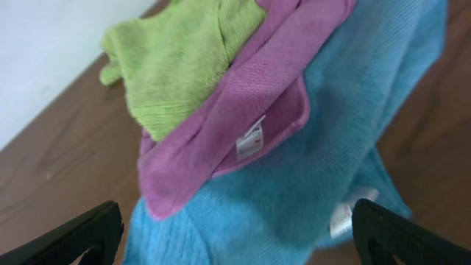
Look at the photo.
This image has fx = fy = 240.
**Question:** Robot, is the cloth at (172,50) under 0.29 metres from your finger tips?
a: Yes
b: No
**Answer:** a

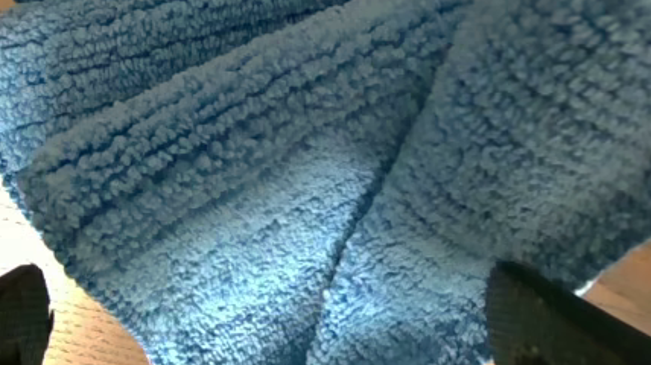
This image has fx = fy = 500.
**Question:** Robot, is the cloth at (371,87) under 0.03 metres from your finger tips?
a: Yes
b: No
**Answer:** b

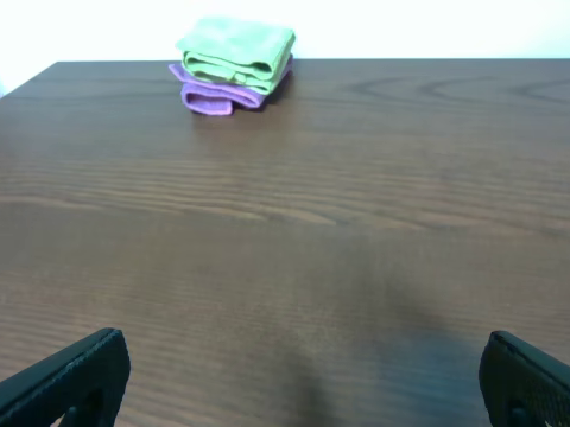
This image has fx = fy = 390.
**Question:** Robot, is the cloth at (235,51) under 1 metre from your finger tips?
a: No
b: Yes
**Answer:** b

